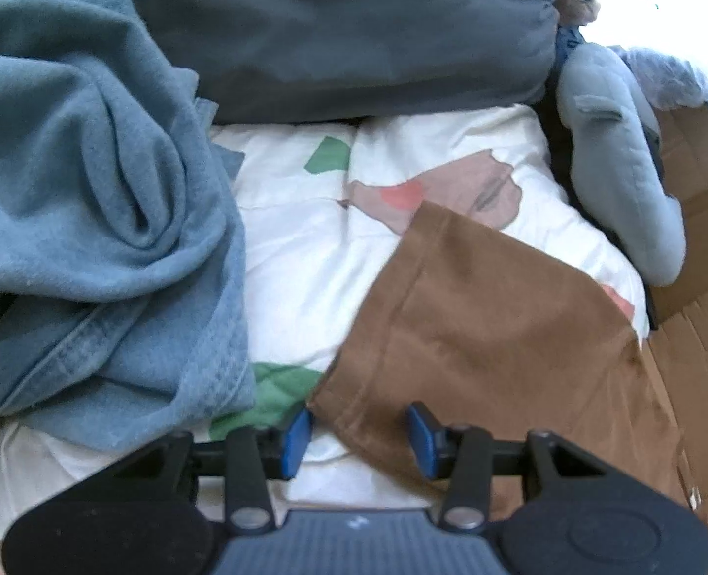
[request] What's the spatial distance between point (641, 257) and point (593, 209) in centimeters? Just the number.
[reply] 7.2
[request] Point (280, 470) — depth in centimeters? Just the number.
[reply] 8.7
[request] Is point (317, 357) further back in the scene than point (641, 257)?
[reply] No.
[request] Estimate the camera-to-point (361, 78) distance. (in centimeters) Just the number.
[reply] 24.1
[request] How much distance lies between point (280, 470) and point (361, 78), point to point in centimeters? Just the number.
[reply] 25.9
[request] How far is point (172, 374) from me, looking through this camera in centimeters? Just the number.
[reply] 10.9
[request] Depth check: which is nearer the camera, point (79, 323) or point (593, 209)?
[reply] point (79, 323)
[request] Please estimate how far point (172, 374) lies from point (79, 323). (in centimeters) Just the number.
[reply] 3.7
